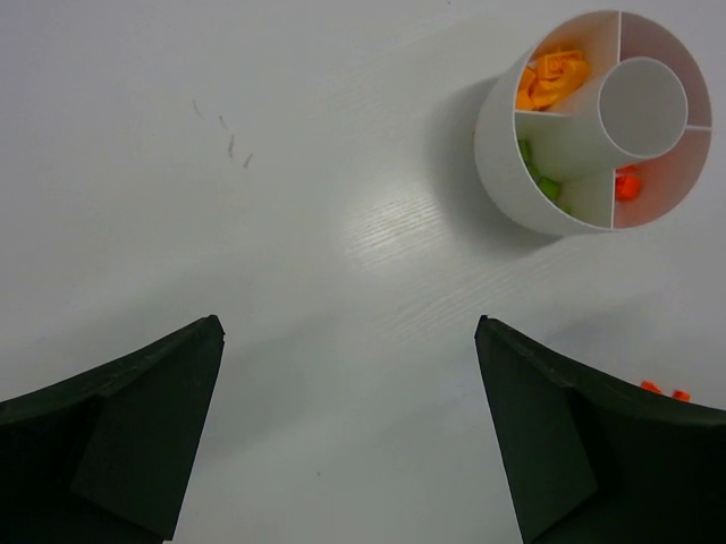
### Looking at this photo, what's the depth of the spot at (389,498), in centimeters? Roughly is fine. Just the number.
37

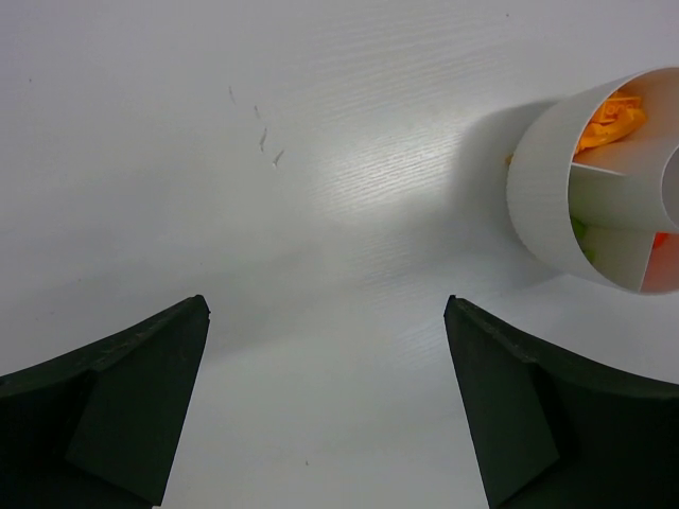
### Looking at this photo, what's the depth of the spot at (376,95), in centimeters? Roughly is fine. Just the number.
32

